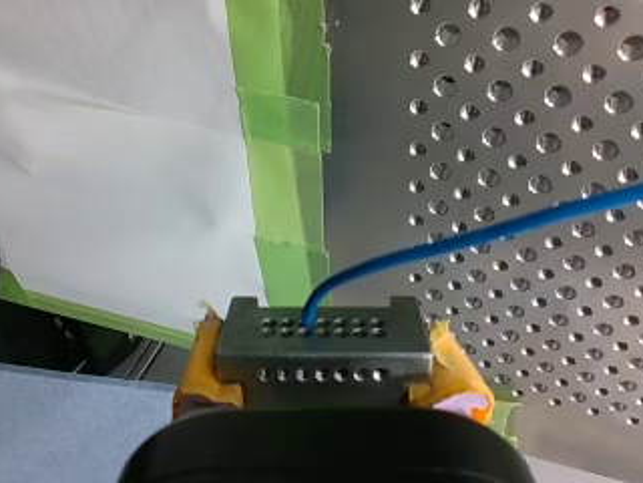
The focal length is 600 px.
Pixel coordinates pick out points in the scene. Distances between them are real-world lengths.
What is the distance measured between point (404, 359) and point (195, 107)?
0.206 m

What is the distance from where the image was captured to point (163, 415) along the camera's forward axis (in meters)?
0.462

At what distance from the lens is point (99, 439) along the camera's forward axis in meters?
0.497

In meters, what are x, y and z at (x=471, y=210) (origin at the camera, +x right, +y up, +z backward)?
(0.067, 0.014, -0.272)

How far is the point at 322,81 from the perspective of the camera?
253 mm

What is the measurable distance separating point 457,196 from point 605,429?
0.182 meters

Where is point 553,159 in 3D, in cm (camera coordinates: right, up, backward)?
(9.1, 3.2, -24.0)

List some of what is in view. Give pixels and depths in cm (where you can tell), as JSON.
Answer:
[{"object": "thin blue cable", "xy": [527, 222]}, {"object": "silver perforated table", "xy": [587, 99], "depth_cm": 21.9}]

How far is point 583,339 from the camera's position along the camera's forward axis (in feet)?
0.997

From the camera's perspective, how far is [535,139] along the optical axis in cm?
23.7

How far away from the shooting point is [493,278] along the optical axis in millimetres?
297

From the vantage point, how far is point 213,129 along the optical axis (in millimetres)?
296

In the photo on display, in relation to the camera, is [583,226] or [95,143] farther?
[95,143]

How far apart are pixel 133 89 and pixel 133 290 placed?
0.182 metres

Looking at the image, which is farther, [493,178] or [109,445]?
[109,445]

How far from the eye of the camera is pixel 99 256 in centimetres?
42.6

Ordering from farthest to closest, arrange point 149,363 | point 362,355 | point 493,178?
point 149,363 → point 493,178 → point 362,355

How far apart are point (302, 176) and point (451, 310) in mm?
111
